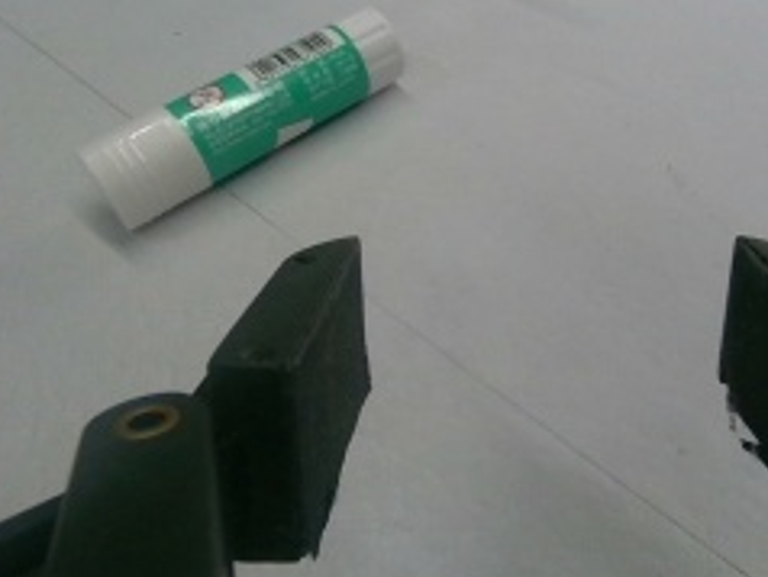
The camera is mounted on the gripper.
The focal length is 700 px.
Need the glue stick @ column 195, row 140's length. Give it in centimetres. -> About 9.4 centimeters
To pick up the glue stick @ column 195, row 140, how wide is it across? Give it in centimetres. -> About 2.5 centimeters
